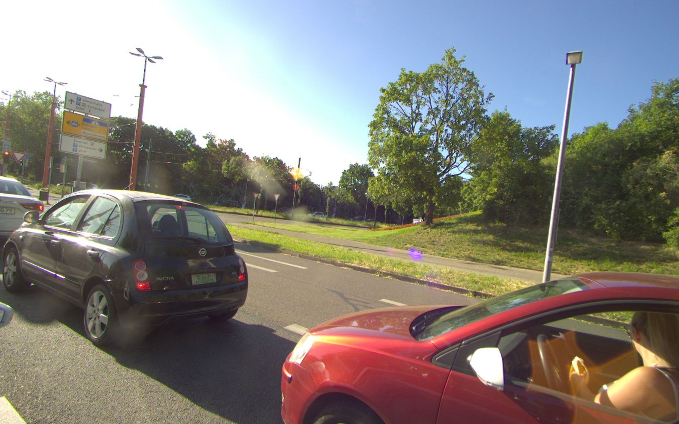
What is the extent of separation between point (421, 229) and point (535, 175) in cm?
766

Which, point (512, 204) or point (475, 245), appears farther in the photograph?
point (512, 204)

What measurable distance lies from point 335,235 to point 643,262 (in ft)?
61.0

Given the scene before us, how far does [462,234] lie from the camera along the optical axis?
68.5 ft

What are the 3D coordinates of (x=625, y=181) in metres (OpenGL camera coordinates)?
(14.27, 1.93, -17.52)

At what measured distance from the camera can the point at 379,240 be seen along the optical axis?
79.2 ft

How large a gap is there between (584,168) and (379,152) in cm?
1133

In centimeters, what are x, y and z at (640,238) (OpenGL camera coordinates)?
(1403, -78, -1637)

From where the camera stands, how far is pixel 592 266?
1475 centimetres

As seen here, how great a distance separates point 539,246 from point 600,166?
7.07m

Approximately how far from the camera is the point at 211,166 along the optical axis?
7781cm

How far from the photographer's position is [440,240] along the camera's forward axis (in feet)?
68.3

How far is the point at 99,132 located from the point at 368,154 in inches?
635

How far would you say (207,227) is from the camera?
422cm

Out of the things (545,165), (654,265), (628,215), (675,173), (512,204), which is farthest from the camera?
(545,165)

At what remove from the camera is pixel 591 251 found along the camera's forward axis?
16030mm

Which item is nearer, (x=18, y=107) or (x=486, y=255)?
(x=486, y=255)

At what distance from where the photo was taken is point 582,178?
1897cm

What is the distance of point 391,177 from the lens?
20311 millimetres

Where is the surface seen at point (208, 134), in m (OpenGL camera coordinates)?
(-28.61, 17.98, -75.09)

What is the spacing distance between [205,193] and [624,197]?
70696 mm

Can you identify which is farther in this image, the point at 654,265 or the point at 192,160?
the point at 192,160

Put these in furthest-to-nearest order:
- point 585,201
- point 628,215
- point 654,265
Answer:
point 585,201 > point 628,215 > point 654,265
